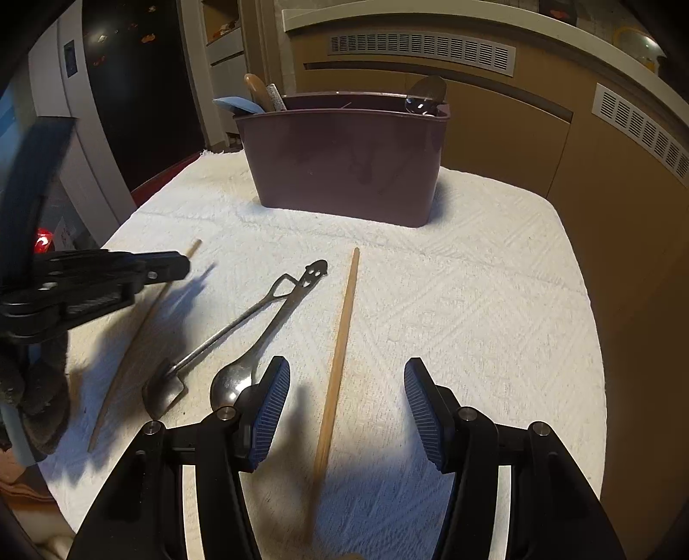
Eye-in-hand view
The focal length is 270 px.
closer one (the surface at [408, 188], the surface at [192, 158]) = The surface at [408, 188].
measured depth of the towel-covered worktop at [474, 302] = 17.9 centimetres.
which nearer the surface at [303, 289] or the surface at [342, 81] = The surface at [303, 289].
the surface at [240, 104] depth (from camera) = 17.1 centimetres.
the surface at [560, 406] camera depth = 12.2 centimetres.
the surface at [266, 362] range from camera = 15.9 centimetres.
